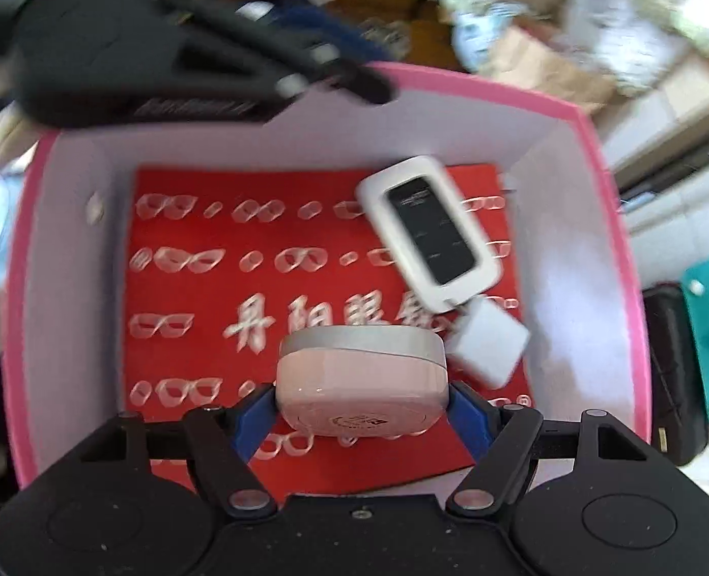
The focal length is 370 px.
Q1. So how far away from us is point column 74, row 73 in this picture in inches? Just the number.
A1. 2.3

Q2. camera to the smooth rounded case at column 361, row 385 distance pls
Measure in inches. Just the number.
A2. 4.5

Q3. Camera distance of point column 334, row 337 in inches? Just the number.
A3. 4.8

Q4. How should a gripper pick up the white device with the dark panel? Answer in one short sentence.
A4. Grip it gently by its white side edges and avoid pressing on the dark panel.

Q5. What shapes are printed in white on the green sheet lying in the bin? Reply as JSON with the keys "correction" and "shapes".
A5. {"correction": "The sheet is red, not green.", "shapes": "pairs of glasses and small rounded shapes"}

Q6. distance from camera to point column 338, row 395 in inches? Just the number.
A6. 4.5

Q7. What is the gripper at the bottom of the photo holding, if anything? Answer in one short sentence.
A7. It is holding a small pink rounded case with a silvery-grey top between its jaws.

